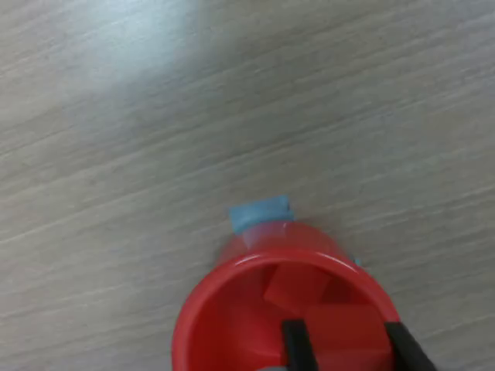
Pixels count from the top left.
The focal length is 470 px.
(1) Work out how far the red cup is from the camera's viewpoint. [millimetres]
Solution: approx. 245 mm
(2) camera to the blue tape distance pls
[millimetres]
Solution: approx. 261 mm
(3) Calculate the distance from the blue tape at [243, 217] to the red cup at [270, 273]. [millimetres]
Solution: approx. 35 mm
